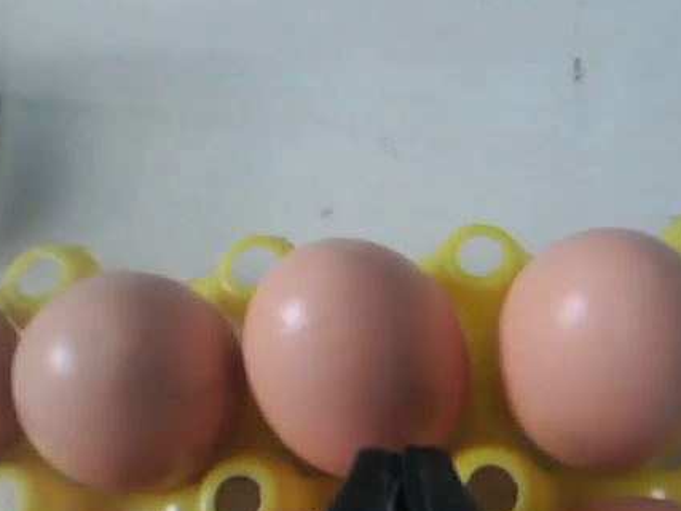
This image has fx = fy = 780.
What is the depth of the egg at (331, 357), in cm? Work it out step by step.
Real size ~ 3.9 cm
Endpoints: (249, 385), (457, 316)
Apparent size = sqrt((457 - 249)**2 + (385 - 316)**2) = 219 px
Depth = focal length * real size / apparent size = 780 * 3.9 / 219 = 13.9 cm
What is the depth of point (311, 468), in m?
0.152
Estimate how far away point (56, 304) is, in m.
0.145
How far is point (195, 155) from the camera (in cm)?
23.0
